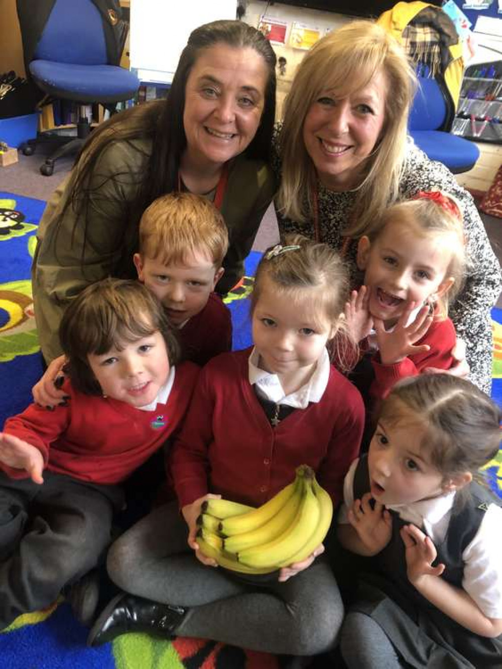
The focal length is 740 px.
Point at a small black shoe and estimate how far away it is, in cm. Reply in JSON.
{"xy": [134, 619], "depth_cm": 107.2}
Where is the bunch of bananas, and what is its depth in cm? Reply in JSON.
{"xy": [267, 528], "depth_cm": 103.4}
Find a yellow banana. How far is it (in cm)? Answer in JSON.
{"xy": [288, 535], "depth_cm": 100.5}
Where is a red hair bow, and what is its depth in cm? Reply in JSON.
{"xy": [441, 201], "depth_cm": 119.2}
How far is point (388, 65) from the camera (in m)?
1.187
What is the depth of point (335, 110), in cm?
120.7
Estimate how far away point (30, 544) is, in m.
1.063
